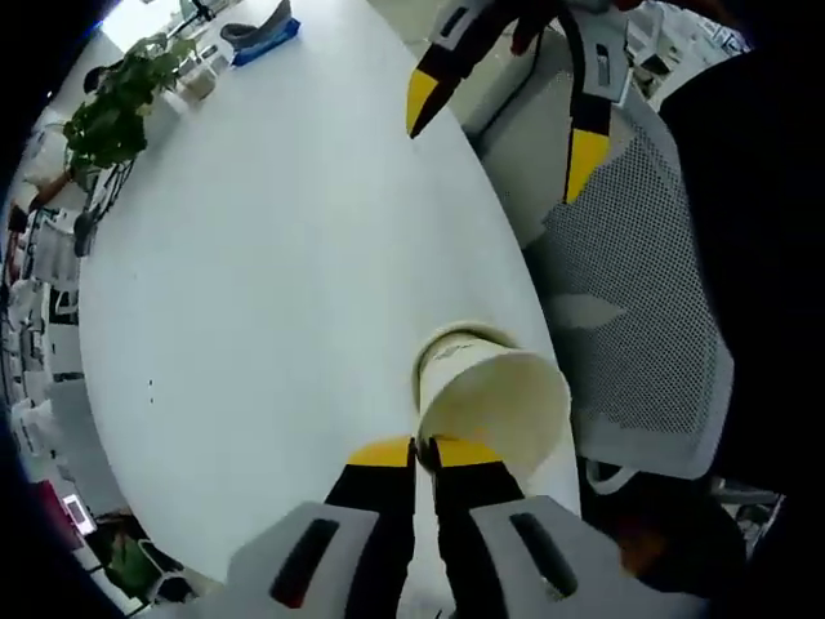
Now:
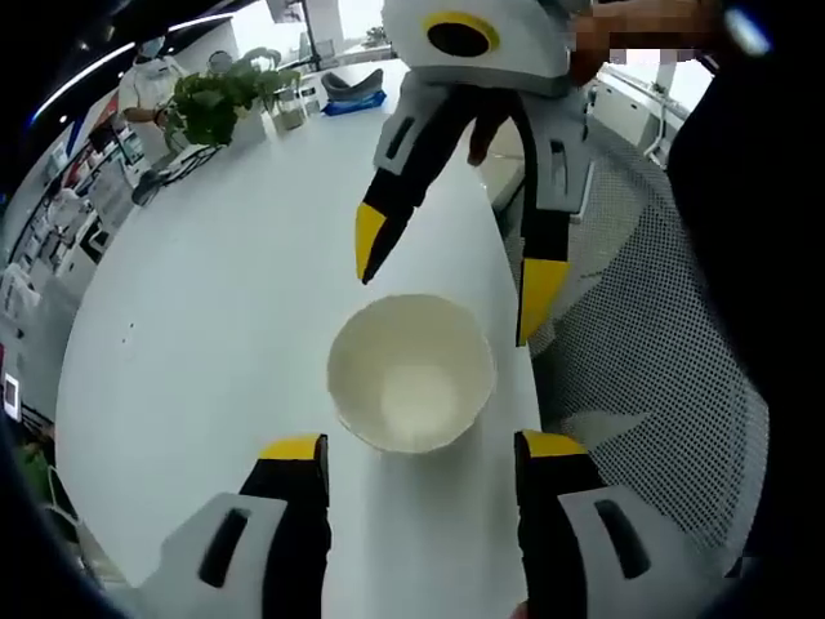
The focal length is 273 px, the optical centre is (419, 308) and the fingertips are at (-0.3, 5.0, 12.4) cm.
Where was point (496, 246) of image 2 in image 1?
[475, 164]
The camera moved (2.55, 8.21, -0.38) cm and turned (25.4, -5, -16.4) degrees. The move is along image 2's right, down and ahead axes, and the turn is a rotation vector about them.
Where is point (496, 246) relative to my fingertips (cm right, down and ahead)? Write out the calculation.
Same point in image 1: (475, 164)
Lens distortion: too large to triangulate
Estimated depth ≈ 30.2 cm
Right of the camera ≈ 9.0 cm
Down from the camera ≈ -7.1 cm
Offset = (right, down, depth) − fingertips = (9.0, -7.1, 30.2) − (-0.3, 5.0, 12.4) = (9.3, -12.1, 17.8) cm
Between the fingers? no
